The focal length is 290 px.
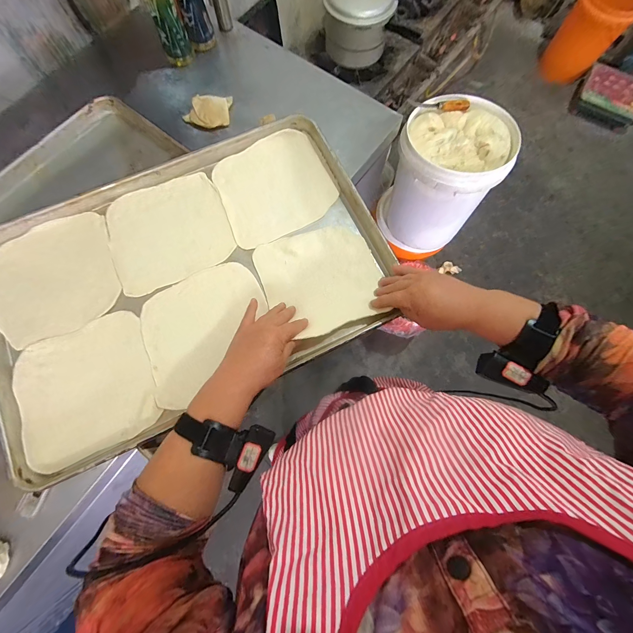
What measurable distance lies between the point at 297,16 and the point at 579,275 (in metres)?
1.716

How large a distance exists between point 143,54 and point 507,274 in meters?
1.660

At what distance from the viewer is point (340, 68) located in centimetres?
130.8

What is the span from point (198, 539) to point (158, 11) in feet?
3.273

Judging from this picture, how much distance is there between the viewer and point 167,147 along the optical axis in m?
0.555

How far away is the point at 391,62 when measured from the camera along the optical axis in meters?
1.324

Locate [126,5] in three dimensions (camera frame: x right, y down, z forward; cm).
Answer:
(-52.7, -86.6, 80.9)

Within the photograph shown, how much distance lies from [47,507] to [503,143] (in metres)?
1.293

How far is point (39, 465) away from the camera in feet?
1.307

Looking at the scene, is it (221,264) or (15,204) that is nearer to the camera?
(221,264)

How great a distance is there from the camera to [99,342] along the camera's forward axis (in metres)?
0.442

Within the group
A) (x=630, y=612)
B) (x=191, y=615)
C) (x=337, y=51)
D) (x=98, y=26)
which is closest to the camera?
(x=630, y=612)

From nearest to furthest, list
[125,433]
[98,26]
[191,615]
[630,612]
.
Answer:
[630,612] < [191,615] < [125,433] < [98,26]

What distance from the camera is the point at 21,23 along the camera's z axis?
2.229 ft

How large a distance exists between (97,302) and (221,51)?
2.569ft

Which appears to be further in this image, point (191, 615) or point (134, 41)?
point (134, 41)

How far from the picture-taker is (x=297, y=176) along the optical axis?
515 mm

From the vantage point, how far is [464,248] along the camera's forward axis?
4.910ft

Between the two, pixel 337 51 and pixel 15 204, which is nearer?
pixel 15 204

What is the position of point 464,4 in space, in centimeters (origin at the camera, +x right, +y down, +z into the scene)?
(76.5, -161.2, 150.4)

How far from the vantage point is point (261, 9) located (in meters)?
1.101

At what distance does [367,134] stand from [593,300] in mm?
1393

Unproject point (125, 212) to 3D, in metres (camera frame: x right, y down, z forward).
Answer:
(-0.325, -0.176, 0.493)
